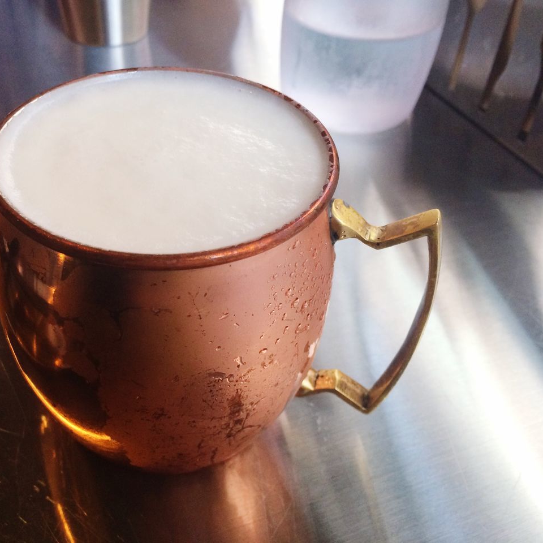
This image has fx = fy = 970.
**how far apart the white foam drink at pixel <159, 163> and the brass mug handle at pixel <381, 240>**
6.3 centimetres

**which of the brass mug handle at pixel <381, 240> and the mug rim at pixel <164, 258> does the camera see from farther away**
the brass mug handle

**Now find how far the mug rim at pixel <164, 258> is from point <210, 188>.**
3.5 centimetres

**Tell me if the white foam drink at pixel <159, 163> is nearer to the camera than 10 centimetres.**
nope

**What's the camera's distance to point <210, 188>?**
24.5 centimetres

**I'd like the distance from the camera to point <177, 397>.**
23.8 centimetres

